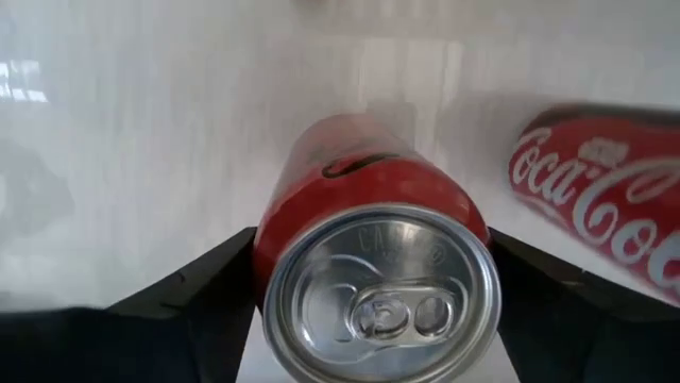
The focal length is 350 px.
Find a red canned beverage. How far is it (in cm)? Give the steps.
Position in the image: (376, 276)
Edge pixels: (255, 248), (486, 248)
Span in the image = 486 - 255 = 231 px
Actual span ≈ 5.4 cm
Distance from the camera = focal length × actual span / span in the image = 350 × 5.4 / 231 = 8.2 cm
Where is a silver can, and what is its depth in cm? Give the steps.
Position in the image: (380, 314)
Edge pixels: (265, 294), (499, 292)
Span in the image = √((499 - 265)² + (294 - 292)²) = 234 px
Actual span ≈ 5.4 cm
Distance from the camera = focal length × actual span / span in the image = 350 × 5.4 / 234 = 8.1 cm
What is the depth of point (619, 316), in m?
0.061
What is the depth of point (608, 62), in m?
0.183
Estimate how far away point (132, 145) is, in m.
0.183
